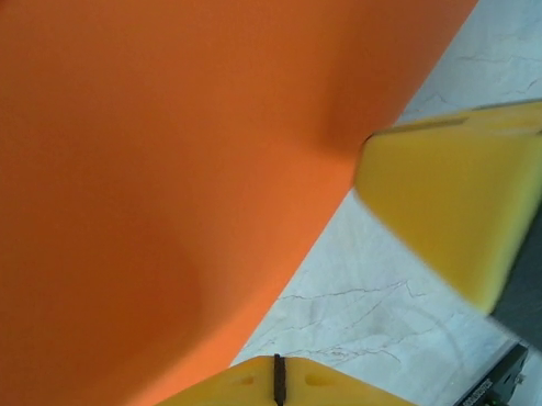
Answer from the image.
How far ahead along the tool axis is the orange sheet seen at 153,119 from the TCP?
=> 1.8 centimeters
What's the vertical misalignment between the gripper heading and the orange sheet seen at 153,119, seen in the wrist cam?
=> 5.2 centimeters up
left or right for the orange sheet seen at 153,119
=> Left
